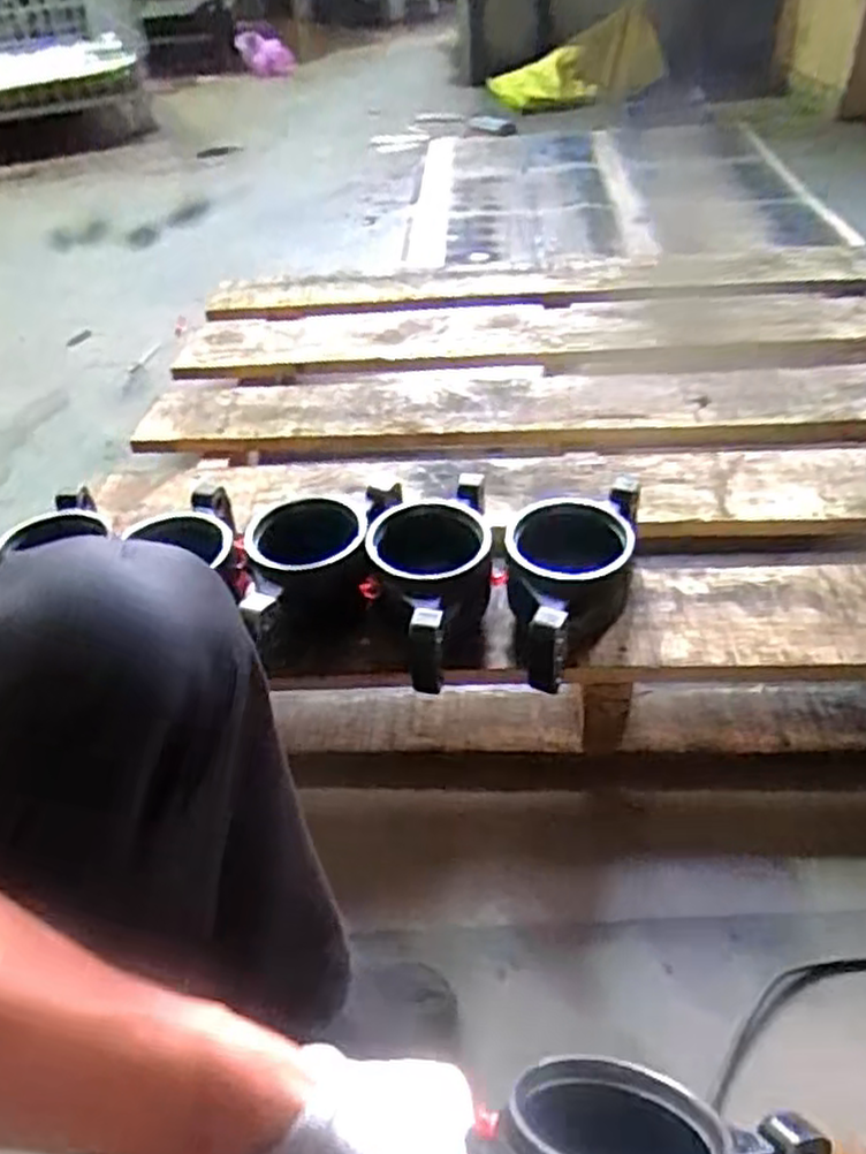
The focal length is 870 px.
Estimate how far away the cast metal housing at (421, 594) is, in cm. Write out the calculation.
Endpoints: (406, 503), (438, 694)
Real size: about 18.6 cm
Size in the image = sqrt((438 - 406)^2 + (694 - 503)^2) = 194 px
Distance from the camera = focal length * real size / size in the image = 870 * 18.6 / 194 = 83.4 cm
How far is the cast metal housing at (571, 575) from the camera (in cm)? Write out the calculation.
Endpoints: (559, 497), (557, 691)
Real size: about 18.3 cm
Size in the image = sqrt((559 - 557)^2 + (691 - 497)^2) = 194 px
Distance from the camera = focal length * real size / size in the image = 870 * 18.3 / 194 = 82.1 cm
